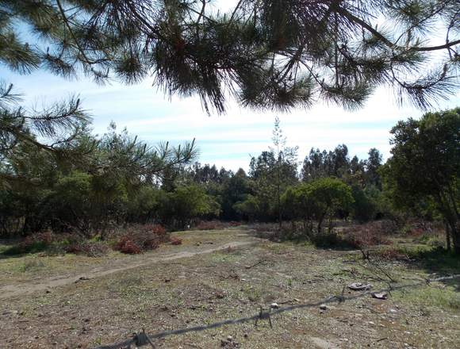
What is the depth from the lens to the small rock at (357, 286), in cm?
542.2
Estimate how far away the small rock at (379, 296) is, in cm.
493.8
